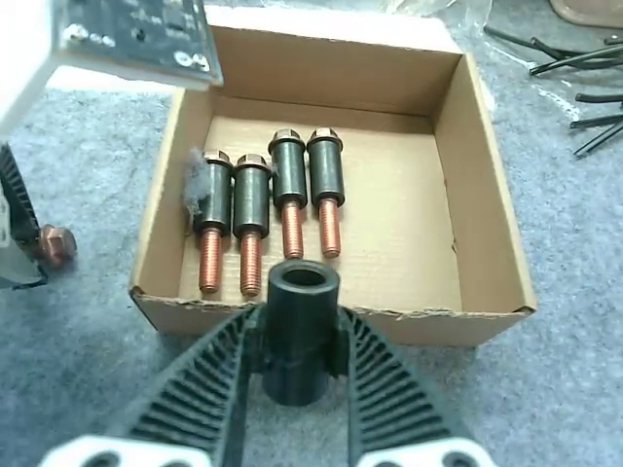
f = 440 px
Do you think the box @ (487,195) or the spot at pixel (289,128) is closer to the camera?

box @ (487,195)

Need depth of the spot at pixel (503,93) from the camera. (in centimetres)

30.6

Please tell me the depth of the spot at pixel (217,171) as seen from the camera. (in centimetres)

21.7

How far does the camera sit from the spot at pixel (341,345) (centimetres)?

10.9

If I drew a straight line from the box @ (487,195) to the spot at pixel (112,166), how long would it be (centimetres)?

19.2

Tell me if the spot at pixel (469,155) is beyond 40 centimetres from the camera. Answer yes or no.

No

